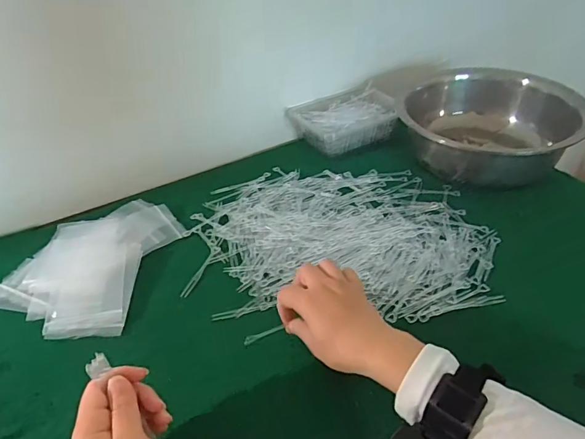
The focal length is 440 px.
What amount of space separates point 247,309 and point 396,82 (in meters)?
0.495

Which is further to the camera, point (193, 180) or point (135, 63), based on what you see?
point (135, 63)

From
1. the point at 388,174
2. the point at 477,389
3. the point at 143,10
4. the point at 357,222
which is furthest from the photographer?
the point at 143,10

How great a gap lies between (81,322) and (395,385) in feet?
1.093

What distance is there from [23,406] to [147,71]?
74.0 cm

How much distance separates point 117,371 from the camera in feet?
1.112

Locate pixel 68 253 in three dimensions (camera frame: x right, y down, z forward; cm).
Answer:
(-28.4, 4.3, 55.7)

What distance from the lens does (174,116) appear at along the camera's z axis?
39.26 inches

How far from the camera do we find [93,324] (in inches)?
18.60

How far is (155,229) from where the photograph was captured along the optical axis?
0.592 metres

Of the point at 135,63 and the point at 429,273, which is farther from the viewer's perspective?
the point at 135,63

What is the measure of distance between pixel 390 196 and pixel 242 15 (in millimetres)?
568

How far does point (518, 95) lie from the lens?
2.227ft

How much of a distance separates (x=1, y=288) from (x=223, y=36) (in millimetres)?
683

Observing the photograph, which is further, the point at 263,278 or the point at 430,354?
the point at 263,278

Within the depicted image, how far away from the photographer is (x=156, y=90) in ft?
3.194

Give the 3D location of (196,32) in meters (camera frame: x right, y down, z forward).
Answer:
(-0.208, -0.407, 0.956)

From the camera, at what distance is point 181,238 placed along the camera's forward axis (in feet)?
1.916

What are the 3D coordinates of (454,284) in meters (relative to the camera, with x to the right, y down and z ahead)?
(0.183, 0.073, 0.496)

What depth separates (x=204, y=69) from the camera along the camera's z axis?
977mm

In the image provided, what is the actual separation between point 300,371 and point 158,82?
779mm

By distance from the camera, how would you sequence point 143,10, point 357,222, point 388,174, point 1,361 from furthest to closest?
point 143,10
point 388,174
point 357,222
point 1,361

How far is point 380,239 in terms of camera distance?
549mm
